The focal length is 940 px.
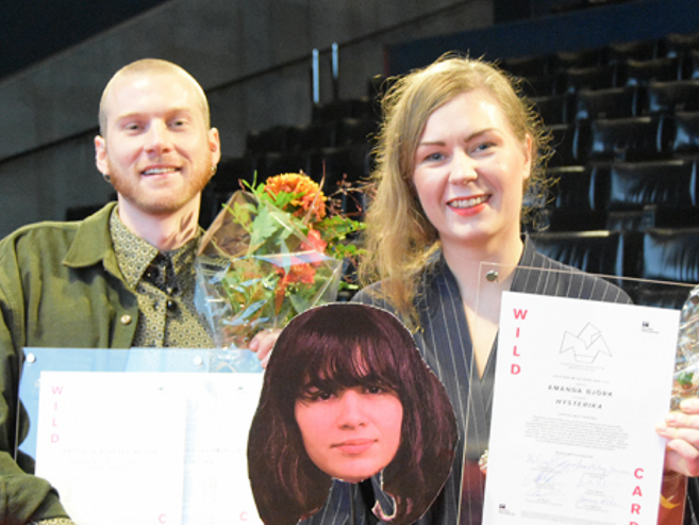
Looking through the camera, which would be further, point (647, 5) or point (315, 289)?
point (647, 5)

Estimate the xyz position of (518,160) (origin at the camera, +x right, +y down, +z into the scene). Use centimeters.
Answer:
(22, -13, 121)

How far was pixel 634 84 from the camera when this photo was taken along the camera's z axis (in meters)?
5.57

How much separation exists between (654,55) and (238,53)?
3.12m

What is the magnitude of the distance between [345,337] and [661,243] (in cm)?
223

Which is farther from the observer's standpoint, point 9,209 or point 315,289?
point 9,209

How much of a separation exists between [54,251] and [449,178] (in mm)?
617

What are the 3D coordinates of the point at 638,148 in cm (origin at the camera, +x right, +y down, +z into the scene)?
(148, -58, 473)

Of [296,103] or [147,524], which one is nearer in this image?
[147,524]

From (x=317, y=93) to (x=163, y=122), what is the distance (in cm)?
660

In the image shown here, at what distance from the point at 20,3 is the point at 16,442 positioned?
5661mm

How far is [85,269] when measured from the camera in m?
1.40

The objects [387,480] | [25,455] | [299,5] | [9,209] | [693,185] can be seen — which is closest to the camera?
[387,480]

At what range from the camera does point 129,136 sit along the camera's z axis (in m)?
1.38

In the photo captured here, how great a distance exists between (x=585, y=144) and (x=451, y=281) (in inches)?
157

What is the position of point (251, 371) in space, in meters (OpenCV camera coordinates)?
(-0.13, 0.15, 1.29)

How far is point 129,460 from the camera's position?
129 cm

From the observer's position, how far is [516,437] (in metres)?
1.08

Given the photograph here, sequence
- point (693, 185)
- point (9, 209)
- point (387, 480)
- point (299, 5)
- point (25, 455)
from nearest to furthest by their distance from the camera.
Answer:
point (387, 480)
point (25, 455)
point (693, 185)
point (9, 209)
point (299, 5)

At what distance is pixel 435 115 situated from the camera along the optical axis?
1.19m

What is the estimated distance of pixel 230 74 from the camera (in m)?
7.28

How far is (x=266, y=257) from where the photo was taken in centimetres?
126

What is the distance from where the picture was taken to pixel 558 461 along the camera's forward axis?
1.08m
